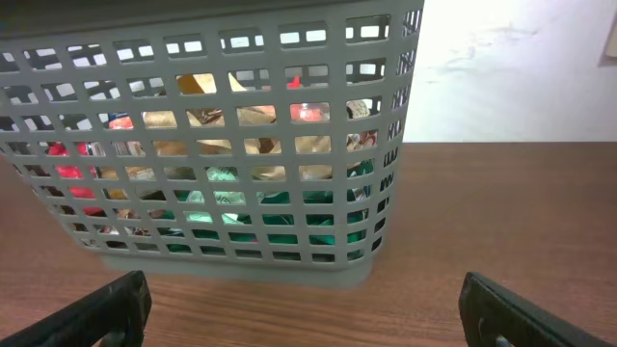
How long would a straight line from the surface at (388, 260) to the surface at (453, 57) be? Tell me briefly. The surface at (453, 57) lies at a distance from the surface at (388, 260) of about 37.5 centimetres.
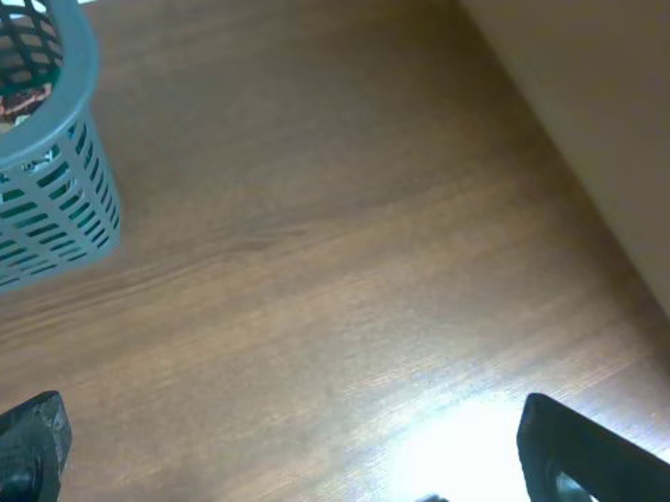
How long would a straight line from the surface at (126, 138) to the surface at (109, 236) be? Tell me briefly. The surface at (109, 236) lies at a distance from the surface at (126, 138) of about 15.7 centimetres.
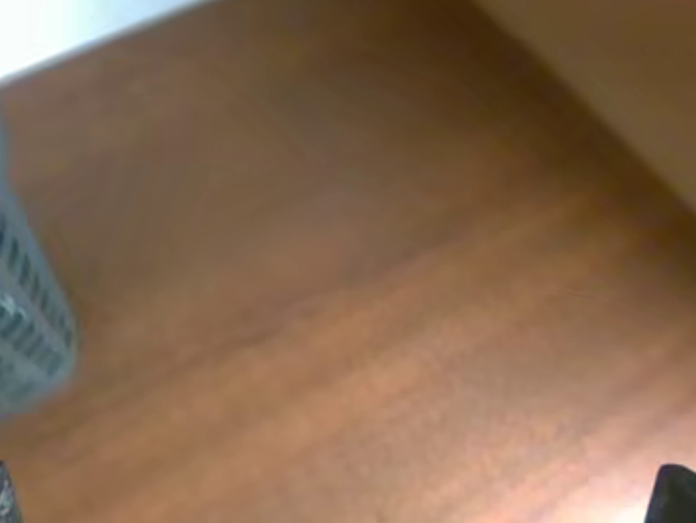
How long would a straight line from the surface at (482, 371) to the surface at (542, 379) be? Tell me briefly. The surface at (542, 379) lies at a distance from the surface at (482, 371) of about 5.2 centimetres.
